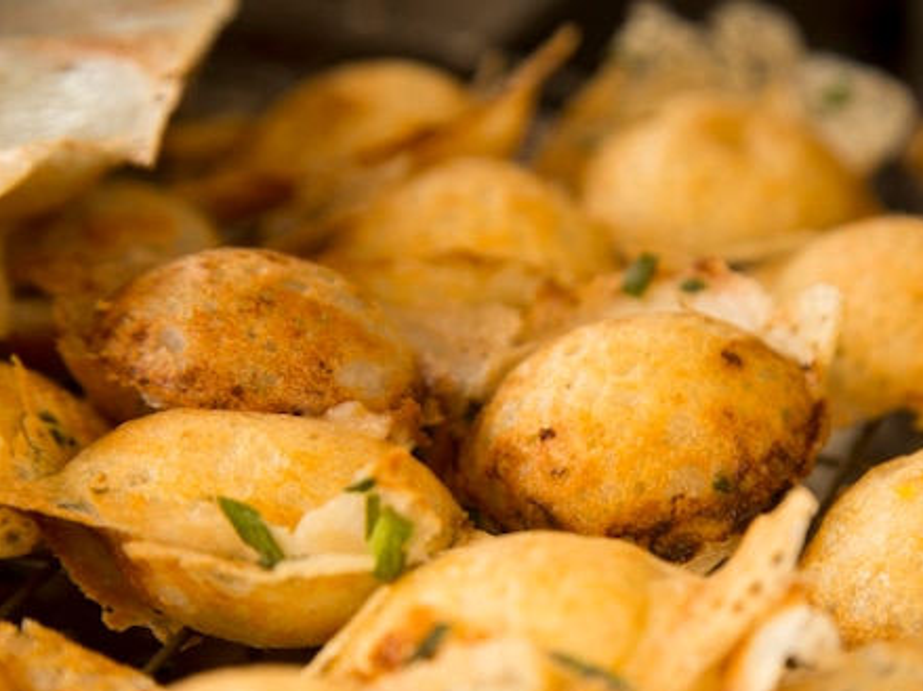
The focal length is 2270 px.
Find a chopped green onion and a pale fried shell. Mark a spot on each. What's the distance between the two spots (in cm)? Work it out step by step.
Chopped green onion: at (390, 542), depth ~ 25.6 cm
Pale fried shell: at (612, 616), depth ~ 23.7 cm
Offset in the image plane ~ 2.6 cm
Depth offset = 25.6 - 23.7 = 1.9 cm
Straight-line distance = sqrt(offset in the image plane**2 + depth offset**2) = sqrt(2.6**2 + 1.9**2) = 3.2 cm
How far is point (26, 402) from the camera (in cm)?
28.3
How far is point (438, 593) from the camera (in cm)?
24.5
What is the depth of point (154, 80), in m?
0.335
